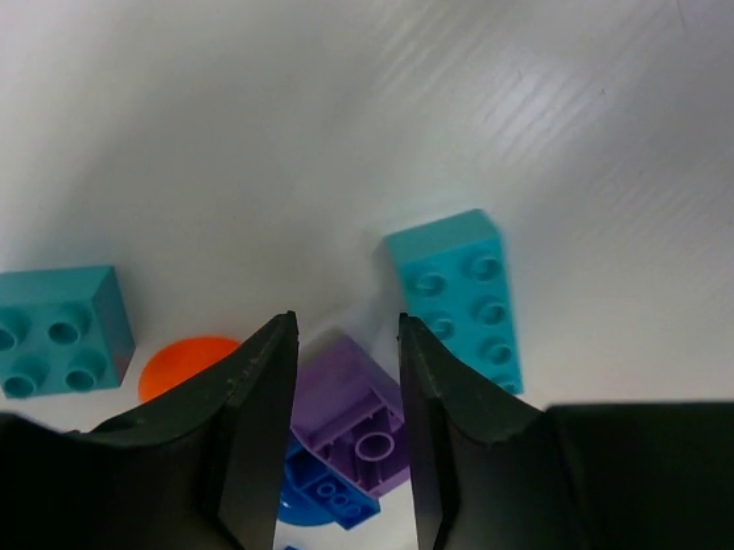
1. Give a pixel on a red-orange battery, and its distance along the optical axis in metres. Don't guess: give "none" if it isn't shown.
none
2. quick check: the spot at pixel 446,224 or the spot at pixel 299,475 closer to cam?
Should be the spot at pixel 446,224.
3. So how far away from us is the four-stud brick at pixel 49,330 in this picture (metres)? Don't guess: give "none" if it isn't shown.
About 0.135 m.
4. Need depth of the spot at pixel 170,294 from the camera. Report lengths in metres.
The spot at pixel 170,294 sits about 0.158 m away.
